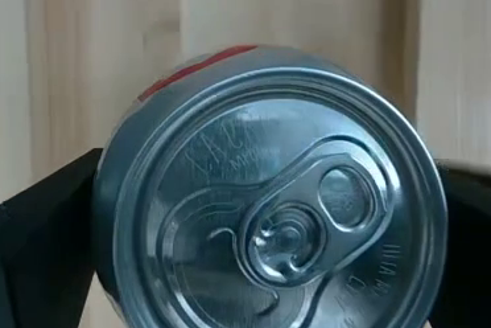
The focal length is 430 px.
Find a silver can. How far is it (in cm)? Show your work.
Location: (271, 221)
Edges: (94, 192), (442, 192)
Size in the image = 442 - 94 = 348 px
True size ≈ 6.4 cm
Distance from the camera = focal length * true size / size in the image = 430 * 6.4 / 348 = 7.9 cm
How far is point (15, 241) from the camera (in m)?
0.063
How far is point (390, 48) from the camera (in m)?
0.227
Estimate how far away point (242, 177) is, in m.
0.076
